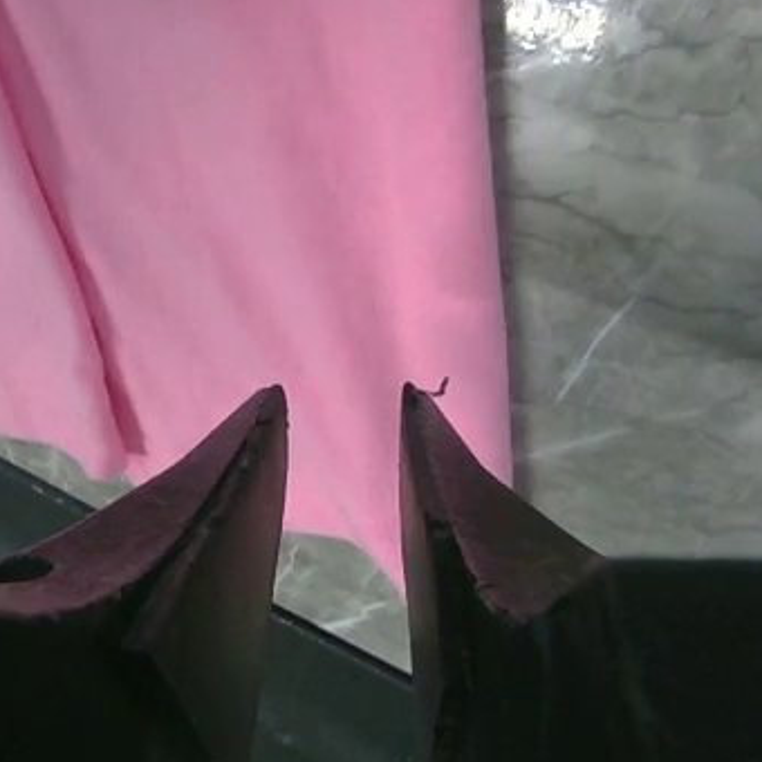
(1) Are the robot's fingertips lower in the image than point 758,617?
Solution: No.
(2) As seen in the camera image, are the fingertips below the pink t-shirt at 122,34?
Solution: Yes.
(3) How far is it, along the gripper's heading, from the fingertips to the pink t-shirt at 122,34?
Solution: 8.8 cm in the pointing direction.
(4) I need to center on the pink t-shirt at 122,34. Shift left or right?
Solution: Looks like left.
